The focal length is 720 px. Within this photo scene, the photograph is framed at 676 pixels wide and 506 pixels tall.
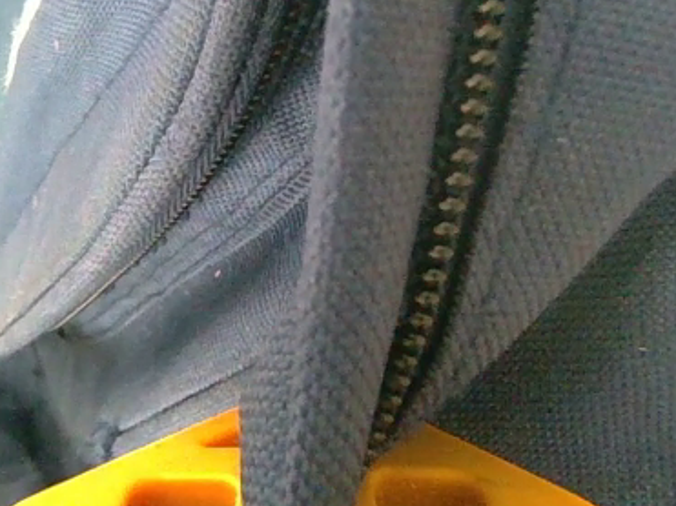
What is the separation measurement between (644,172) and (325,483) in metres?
0.046

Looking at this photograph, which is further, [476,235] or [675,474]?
[675,474]

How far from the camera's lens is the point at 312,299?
0.060m

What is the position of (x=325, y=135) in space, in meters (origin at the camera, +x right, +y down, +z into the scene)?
(-0.001, -0.010, 0.058)

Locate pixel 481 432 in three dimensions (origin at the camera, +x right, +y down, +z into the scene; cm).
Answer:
(1.9, 2.3, 9.8)

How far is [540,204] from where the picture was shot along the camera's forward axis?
0.072 m

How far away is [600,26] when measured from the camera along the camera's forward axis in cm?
6.8

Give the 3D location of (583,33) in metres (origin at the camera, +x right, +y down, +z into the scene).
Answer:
(0.023, -0.021, 0.067)

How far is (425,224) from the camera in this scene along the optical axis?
67 mm

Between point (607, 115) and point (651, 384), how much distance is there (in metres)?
0.045

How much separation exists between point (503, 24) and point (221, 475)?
0.052m

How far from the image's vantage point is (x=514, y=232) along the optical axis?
0.072 meters

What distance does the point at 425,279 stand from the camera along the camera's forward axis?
0.069 meters

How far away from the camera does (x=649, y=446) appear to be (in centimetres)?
10.3

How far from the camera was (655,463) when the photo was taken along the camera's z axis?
104 millimetres

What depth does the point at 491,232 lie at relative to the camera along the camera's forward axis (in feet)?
0.230

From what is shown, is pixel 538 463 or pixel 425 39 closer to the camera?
pixel 425 39

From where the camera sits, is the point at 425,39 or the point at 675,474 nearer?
the point at 425,39

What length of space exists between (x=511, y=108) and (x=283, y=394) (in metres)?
0.033

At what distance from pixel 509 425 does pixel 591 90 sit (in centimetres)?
4.8
